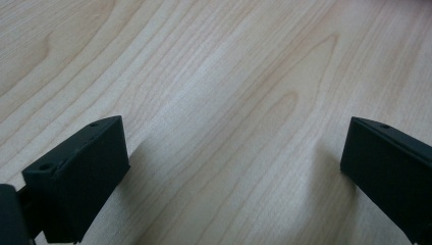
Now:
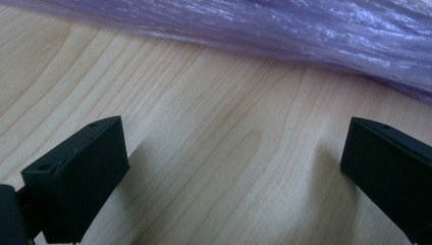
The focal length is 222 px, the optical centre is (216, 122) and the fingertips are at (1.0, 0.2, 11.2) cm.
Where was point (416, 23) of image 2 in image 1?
out of view
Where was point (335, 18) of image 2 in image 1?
out of view
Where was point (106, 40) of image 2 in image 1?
[150, 11]
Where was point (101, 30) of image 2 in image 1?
[145, 2]
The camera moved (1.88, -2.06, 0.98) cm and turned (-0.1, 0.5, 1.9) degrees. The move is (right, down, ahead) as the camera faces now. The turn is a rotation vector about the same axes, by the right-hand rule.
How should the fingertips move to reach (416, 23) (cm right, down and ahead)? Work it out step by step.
Match in image 1: out of view, so can't triangulate
Estimated depth ≈ 11.8 cm
Right of the camera = (x - centre x) × depth / focal length = (416 - 216) × 11.8 / 222 = 10.6 cm
Down from the camera = (y - centre y) × depth / focal length = (23 - 122) × 11.8 / 222 = -5.3 cm
Offset = (right, down, depth) - fingertips = (10.6, -5.3, 11.8) - (1.0, 0.2, 11.2) = (9.6, -5.5, 0.6) cm
Is that point where the fingertips would close? no
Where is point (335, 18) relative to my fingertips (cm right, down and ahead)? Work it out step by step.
Match in image 1: out of view, so can't triangulate
Estimated depth ≈ 12.2 cm
Right of the camera ≈ 6.7 cm
Down from the camera ≈ -5.8 cm
Offset = (right, down, depth) - fingertips = (6.7, -5.8, 12.2) - (1.0, 0.2, 11.2) = (5.7, -6.0, 1.0) cm
Is that point where the fingertips would close? no
